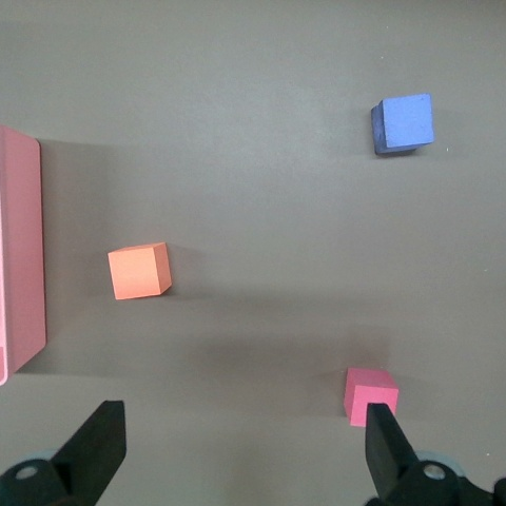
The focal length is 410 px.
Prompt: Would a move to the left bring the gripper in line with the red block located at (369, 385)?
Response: no

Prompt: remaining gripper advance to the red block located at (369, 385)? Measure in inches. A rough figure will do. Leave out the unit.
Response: 15

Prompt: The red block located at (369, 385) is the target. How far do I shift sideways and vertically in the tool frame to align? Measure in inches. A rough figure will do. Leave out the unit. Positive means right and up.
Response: [5, -6]

